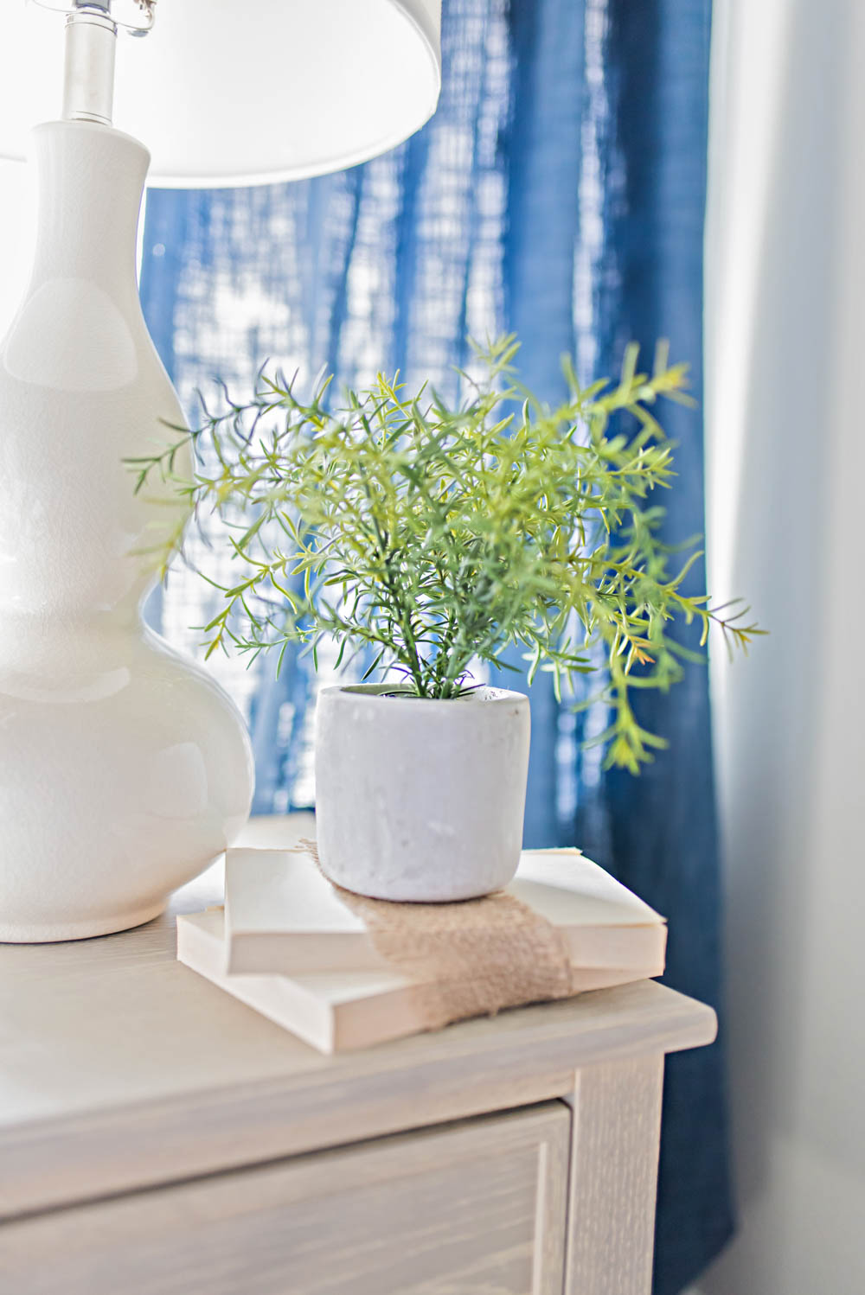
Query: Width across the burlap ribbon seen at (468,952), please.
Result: Roughly 0.059m
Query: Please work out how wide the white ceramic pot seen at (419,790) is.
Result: Roughly 0.097m
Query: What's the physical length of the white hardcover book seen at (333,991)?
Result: Roughly 0.200m
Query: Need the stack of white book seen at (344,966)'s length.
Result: Roughly 0.219m
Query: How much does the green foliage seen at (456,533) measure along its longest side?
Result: Roughly 0.302m
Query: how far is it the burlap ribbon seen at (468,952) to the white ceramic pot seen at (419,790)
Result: Roughly 0.077m
